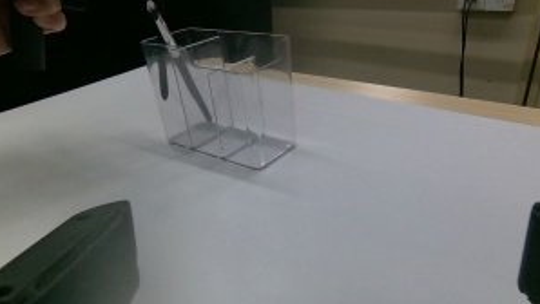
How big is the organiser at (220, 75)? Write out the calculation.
Actual size ≈ 11.7 cm
Edges: (218, 31), (218, 156)
Size in pixels = 156 - 31 = 125 px
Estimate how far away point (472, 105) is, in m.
0.47
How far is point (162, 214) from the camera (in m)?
0.29
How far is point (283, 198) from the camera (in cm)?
30.1
